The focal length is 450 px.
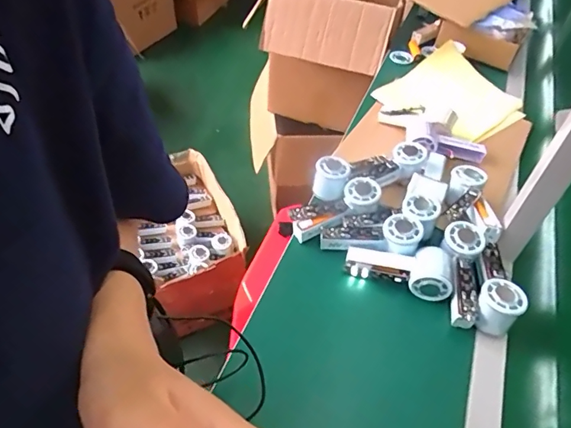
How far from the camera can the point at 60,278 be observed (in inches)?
9.02

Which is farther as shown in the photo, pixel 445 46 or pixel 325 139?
pixel 325 139

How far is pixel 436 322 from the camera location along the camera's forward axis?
632 mm

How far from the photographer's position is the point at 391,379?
62.9 cm

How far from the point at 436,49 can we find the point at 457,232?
2.076ft

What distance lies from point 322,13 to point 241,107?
1.432 metres

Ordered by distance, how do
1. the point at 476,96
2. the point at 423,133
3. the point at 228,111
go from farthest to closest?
1. the point at 228,111
2. the point at 476,96
3. the point at 423,133

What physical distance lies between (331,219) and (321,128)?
2.543ft

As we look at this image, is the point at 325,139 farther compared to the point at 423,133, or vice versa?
the point at 325,139

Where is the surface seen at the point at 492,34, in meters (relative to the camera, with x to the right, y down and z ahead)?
(0.486, -0.421, 1.044)

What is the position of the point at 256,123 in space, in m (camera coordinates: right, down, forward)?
(-0.097, -0.304, 1.509)

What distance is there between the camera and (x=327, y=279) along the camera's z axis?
691 mm

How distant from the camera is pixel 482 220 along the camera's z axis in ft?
2.237

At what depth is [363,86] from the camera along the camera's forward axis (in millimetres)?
1201

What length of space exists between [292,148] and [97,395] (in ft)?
4.211

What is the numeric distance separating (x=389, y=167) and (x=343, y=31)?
563mm

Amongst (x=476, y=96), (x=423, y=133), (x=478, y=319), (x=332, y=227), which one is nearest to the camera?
(x=478, y=319)

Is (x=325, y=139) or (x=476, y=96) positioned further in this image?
(x=325, y=139)

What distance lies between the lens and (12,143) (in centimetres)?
19.6

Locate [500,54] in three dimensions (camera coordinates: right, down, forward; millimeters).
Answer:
(502, -374, 1041)

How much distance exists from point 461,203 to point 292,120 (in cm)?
84.9

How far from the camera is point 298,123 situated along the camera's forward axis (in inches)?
56.68

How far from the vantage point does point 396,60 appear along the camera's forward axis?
110.8 centimetres
